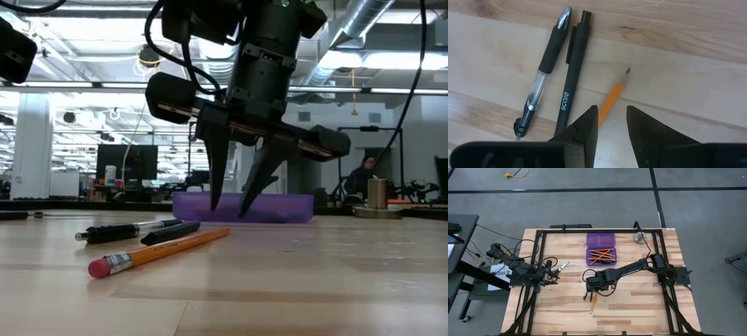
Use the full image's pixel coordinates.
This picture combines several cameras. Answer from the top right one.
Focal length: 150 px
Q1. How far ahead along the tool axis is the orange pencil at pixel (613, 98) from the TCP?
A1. roughly 0.017m

